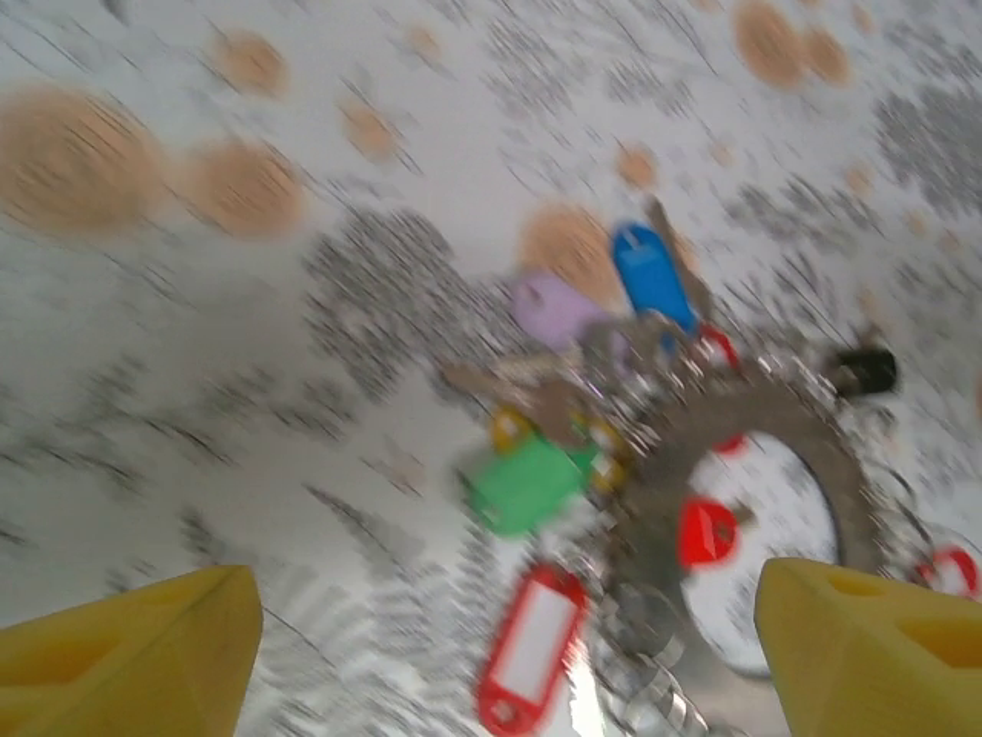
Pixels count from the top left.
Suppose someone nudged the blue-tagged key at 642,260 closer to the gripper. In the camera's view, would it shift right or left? Left.
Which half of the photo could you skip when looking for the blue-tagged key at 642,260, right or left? Left.
